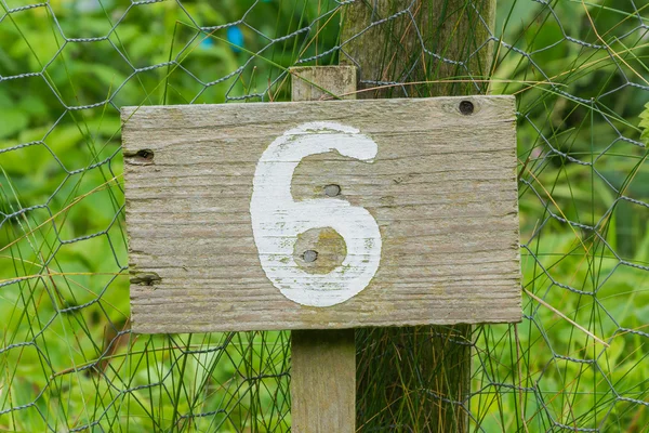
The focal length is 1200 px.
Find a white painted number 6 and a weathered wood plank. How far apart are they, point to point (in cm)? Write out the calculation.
White painted number 6: pixel (313, 213), depth ~ 82.1 cm
Weathered wood plank: pixel (401, 191), depth ~ 82.2 cm
Gap in the image plane ~ 6.3 cm
Depth gap = 82.2 - 82.1 = 0.1 cm
Distance = sqrt(gap in the image plane**2 + depth gap**2) = sqrt(6.3**2 + 0.1**2) = 6.3 cm
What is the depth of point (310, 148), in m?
0.822
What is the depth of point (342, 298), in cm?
82.3
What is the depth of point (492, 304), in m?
0.825
